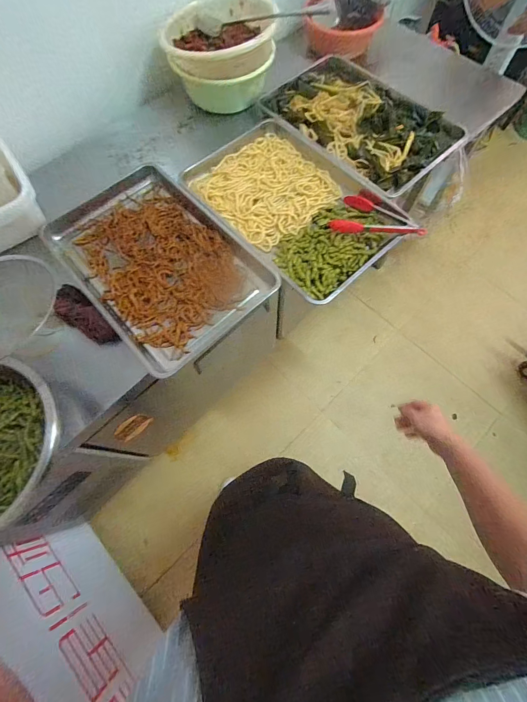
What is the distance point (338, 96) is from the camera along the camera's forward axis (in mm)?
991

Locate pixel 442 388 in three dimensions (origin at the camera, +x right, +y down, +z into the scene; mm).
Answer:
(750, 159, 1355)

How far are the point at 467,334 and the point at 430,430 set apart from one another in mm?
1147

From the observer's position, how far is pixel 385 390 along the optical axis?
1370 mm

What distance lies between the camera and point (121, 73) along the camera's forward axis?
87.2cm

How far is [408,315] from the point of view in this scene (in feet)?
5.090

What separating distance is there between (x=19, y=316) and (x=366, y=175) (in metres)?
0.933

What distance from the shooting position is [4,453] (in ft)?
1.926

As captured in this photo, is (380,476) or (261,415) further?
(261,415)

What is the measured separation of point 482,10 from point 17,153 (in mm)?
1556

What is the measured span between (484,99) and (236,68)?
3.118ft

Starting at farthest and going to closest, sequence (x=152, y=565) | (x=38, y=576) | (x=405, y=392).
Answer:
(x=405, y=392) > (x=152, y=565) > (x=38, y=576)

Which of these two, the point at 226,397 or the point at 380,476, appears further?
the point at 226,397

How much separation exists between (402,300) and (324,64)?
984 mm

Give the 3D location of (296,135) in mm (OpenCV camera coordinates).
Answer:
(94, -619, 928)

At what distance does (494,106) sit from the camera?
1161 millimetres

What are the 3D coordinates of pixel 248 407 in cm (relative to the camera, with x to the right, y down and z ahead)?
(-6.7, 24.6, 140.9)

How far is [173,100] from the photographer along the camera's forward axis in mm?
951

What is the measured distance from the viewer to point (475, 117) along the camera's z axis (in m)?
1.232

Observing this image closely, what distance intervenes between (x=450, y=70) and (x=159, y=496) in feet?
6.555

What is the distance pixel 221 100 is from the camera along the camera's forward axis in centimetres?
94.0

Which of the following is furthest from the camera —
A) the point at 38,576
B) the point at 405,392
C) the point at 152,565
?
the point at 405,392

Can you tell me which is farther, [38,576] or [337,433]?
[337,433]
